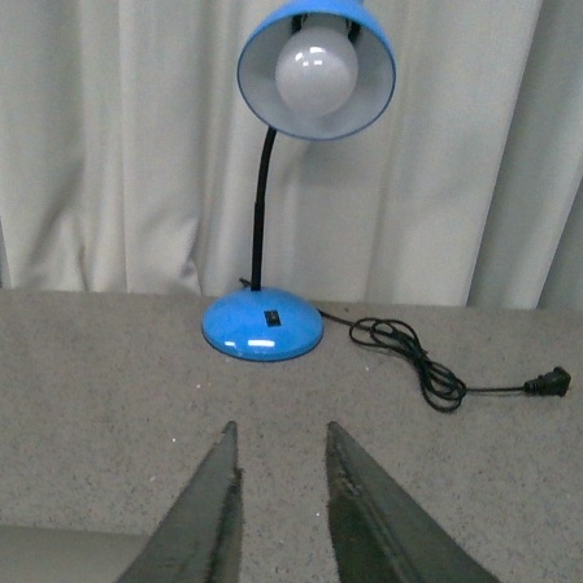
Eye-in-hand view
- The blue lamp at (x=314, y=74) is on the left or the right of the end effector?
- Right.
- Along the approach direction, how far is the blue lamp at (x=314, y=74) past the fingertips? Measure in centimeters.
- 32.5 cm.
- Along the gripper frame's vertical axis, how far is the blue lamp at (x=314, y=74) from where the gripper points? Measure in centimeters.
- 3.7 cm up.
